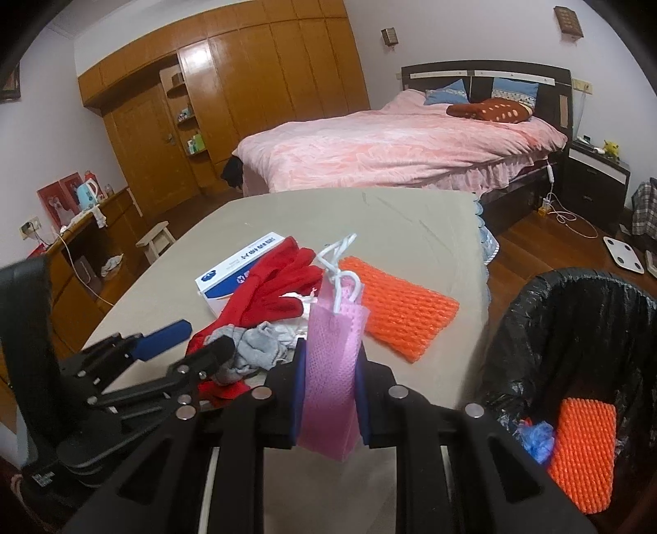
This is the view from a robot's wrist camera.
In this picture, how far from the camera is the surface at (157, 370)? 0.220 m
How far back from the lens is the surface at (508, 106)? 1.021 m
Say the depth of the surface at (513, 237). 1.013 m
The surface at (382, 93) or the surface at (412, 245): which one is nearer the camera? the surface at (412, 245)
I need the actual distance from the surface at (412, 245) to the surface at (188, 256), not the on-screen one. 0.382 m
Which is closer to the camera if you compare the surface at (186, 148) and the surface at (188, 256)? the surface at (188, 256)
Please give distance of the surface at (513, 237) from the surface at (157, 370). 1.412 m
